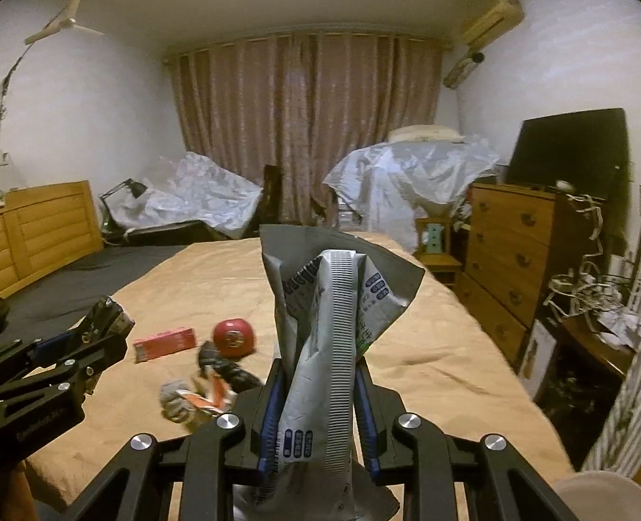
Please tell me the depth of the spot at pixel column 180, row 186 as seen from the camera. 222 centimetres
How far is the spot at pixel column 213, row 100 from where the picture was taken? 247 centimetres
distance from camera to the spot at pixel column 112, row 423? 31 centimetres
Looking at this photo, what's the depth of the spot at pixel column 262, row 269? 105 centimetres
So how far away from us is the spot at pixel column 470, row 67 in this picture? 203 centimetres
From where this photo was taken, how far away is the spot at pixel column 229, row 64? 235 centimetres
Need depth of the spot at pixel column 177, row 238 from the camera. 177 centimetres
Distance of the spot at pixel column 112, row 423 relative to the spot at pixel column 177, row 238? 164 centimetres
